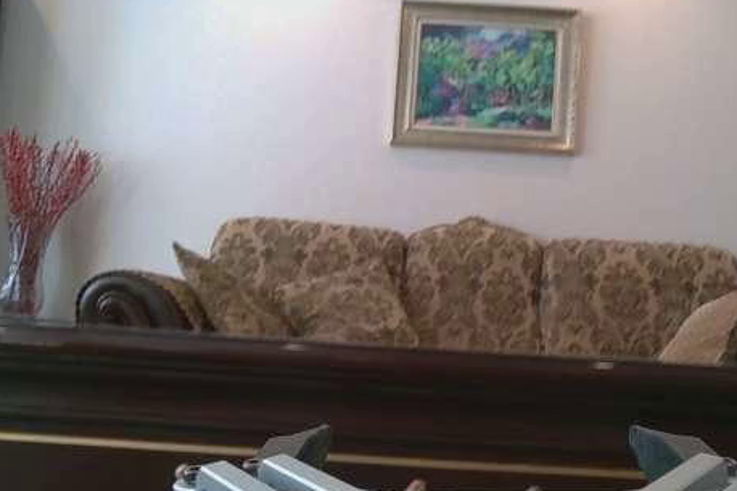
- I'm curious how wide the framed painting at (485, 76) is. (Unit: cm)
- About 81.3 cm.
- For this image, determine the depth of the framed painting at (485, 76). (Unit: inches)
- 110.8 in.
